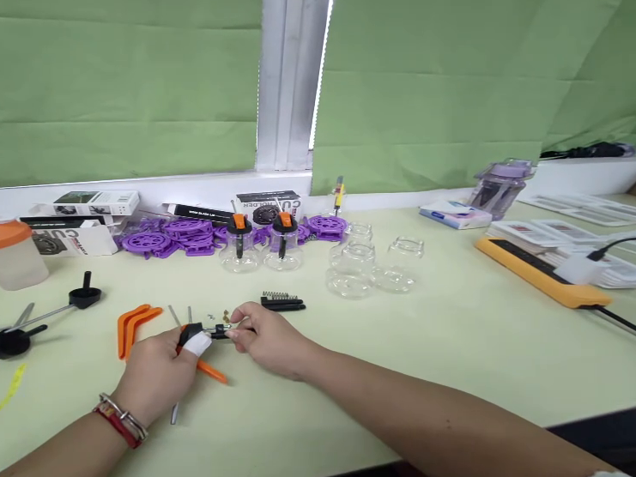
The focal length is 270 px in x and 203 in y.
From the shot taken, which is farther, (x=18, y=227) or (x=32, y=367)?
(x=18, y=227)

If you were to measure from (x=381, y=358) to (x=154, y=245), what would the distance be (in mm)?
455

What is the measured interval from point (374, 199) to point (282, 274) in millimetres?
431

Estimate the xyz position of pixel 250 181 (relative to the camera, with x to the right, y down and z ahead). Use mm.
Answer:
(-164, -185, 641)

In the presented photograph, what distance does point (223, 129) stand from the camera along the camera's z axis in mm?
560

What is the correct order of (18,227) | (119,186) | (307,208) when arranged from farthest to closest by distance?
(307,208)
(119,186)
(18,227)

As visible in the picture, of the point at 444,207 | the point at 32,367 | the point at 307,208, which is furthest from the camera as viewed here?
the point at 444,207

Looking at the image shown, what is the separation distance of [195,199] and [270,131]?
0.957 ft

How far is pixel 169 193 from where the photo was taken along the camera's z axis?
570mm

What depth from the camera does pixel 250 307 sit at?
34.6 centimetres

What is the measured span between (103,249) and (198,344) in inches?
14.30

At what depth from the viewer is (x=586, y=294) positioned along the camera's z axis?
546 mm

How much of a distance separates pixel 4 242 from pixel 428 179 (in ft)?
3.121

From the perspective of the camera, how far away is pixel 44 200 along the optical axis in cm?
42.0

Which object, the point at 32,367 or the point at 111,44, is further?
the point at 111,44

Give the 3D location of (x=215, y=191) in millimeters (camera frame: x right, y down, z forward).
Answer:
(-245, -151, 617)

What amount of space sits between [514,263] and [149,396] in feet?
2.120

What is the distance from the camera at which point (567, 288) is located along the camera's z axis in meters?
0.554

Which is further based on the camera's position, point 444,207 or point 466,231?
point 444,207

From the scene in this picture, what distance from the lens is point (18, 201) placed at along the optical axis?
416mm

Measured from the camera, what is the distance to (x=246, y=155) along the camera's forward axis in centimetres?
62.5

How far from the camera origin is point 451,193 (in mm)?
902

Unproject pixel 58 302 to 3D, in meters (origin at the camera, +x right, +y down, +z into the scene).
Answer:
(-0.399, 0.137, 0.352)
